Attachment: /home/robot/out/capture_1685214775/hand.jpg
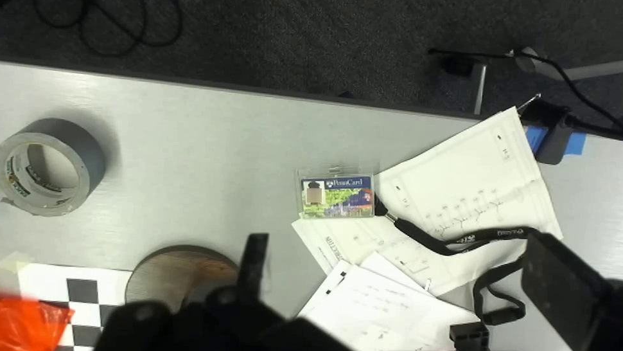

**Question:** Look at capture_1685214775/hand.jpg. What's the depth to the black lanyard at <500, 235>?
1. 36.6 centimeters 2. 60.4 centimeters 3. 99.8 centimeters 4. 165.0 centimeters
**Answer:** 2

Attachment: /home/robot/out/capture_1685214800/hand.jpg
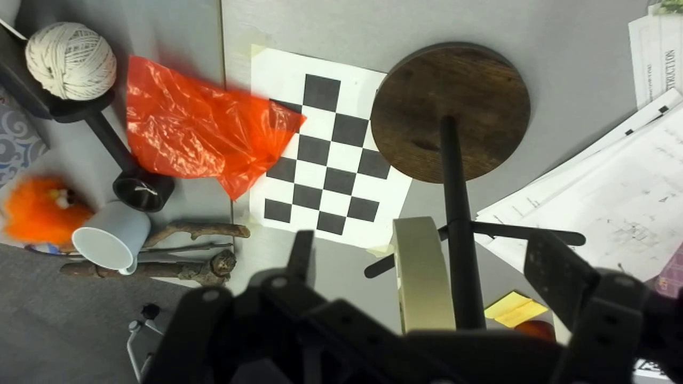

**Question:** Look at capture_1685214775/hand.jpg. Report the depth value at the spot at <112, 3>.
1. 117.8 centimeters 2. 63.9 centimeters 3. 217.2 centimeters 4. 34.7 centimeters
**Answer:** 1

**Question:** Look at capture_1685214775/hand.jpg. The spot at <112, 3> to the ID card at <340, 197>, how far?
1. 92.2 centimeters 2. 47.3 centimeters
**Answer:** 1

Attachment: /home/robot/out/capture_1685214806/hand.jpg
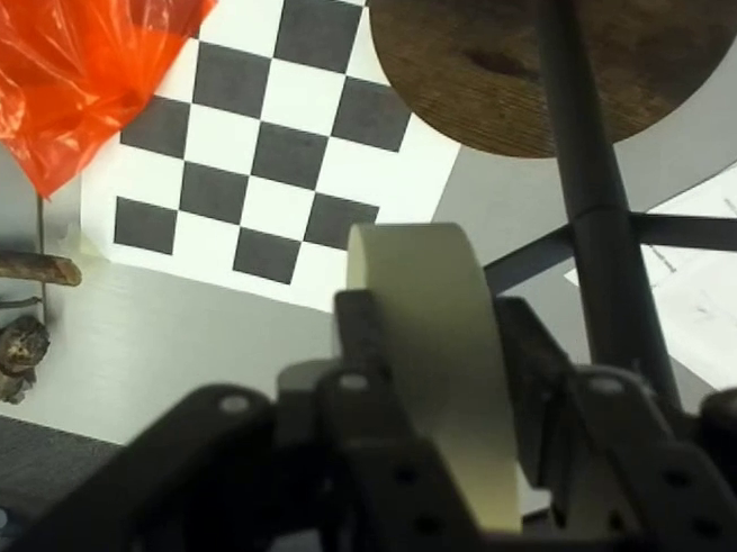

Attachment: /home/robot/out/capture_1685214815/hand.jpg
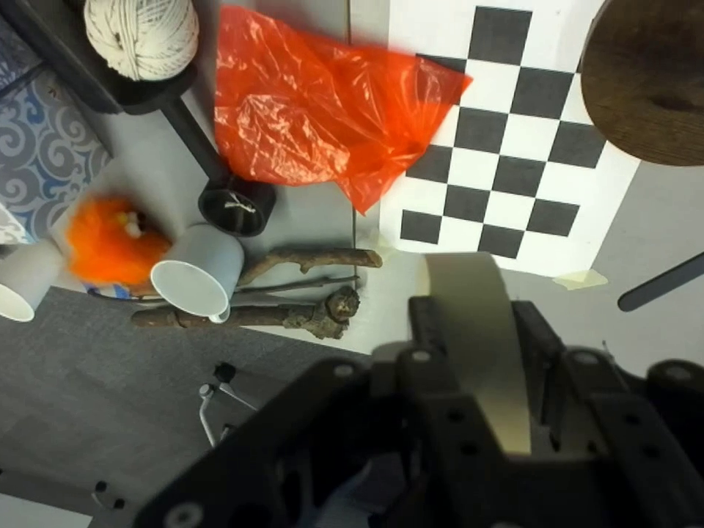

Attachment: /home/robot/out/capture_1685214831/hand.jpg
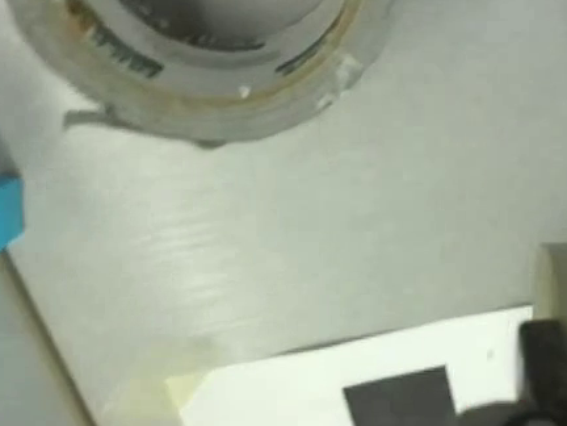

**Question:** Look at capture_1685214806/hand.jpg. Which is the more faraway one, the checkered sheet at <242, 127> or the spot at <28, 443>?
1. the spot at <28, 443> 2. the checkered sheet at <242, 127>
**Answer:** 1

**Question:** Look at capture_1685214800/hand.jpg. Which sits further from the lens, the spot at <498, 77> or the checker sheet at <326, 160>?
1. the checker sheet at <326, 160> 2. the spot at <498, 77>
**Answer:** 1

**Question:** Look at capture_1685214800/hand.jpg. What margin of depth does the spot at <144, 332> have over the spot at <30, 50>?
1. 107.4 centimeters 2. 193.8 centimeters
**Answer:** 2

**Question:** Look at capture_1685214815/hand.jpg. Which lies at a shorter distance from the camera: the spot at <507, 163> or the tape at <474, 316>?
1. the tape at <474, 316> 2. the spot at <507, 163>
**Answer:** 1

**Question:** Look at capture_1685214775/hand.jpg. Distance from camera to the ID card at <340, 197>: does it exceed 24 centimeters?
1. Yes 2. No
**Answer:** 1

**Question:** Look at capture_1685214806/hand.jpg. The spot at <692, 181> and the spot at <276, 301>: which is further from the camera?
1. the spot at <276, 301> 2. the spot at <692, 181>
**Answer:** 1

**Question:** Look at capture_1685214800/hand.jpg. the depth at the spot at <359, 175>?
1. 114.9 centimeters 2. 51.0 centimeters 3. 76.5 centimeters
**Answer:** 2

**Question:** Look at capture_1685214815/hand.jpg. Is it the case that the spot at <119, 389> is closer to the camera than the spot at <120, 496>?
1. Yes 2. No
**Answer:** 1

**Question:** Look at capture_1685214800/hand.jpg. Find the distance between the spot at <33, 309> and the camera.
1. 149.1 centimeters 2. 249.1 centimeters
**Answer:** 2

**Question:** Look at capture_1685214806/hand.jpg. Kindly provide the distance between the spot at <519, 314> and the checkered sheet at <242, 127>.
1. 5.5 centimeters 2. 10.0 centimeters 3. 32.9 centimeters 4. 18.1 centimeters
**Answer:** 3

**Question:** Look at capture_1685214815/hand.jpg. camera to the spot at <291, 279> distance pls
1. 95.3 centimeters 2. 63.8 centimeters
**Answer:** 2

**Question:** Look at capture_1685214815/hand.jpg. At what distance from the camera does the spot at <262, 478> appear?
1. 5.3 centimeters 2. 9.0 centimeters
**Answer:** 2

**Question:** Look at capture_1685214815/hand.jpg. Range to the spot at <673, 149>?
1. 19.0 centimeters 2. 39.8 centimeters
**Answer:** 2

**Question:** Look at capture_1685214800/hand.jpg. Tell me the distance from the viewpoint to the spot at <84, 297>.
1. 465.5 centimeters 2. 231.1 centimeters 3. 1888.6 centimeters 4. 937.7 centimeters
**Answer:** 2

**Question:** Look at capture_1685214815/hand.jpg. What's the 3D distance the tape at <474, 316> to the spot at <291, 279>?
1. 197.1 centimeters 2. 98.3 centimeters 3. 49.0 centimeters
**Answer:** 3

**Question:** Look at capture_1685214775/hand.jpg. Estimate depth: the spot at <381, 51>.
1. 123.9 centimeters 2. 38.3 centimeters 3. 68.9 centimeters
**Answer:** 1

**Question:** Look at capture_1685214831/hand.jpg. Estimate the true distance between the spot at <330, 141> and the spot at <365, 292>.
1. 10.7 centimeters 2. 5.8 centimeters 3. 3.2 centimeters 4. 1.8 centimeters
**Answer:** 2

